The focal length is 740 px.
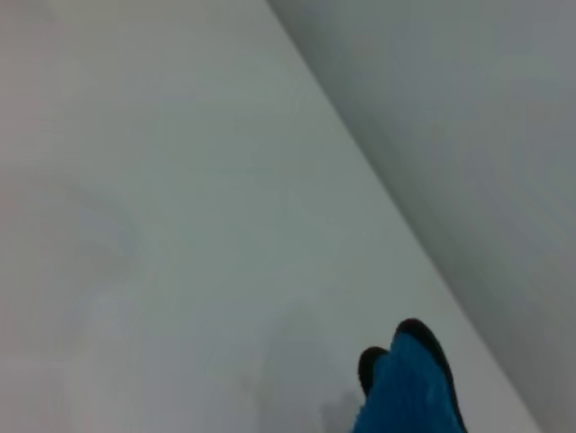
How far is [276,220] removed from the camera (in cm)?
27.9

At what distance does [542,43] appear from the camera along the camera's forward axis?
0.978ft

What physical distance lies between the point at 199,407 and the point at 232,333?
30mm

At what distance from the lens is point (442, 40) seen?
330 mm

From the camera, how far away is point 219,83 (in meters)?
0.31

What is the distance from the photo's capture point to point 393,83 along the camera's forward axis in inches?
14.00

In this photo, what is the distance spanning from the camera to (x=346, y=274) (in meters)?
0.28

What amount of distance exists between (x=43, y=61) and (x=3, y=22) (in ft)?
0.06

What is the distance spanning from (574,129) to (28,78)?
20.7 cm

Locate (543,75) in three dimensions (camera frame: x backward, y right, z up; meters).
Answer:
(-0.302, 0.102, 0.057)

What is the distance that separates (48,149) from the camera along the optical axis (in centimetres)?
23.7

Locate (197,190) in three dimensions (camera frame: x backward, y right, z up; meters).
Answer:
(-0.264, -0.032, 0.009)

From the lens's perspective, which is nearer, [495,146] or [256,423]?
[256,423]

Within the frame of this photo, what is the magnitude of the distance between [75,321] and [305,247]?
0.327 ft

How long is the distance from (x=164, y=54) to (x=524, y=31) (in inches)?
5.66

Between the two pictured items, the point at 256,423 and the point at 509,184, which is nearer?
the point at 256,423

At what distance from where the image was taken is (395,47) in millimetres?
349

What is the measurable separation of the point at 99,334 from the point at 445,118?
0.645ft

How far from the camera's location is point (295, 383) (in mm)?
238

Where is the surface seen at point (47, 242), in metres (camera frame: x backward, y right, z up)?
(-0.216, -0.070, -0.008)

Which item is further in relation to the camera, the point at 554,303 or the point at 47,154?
the point at 554,303
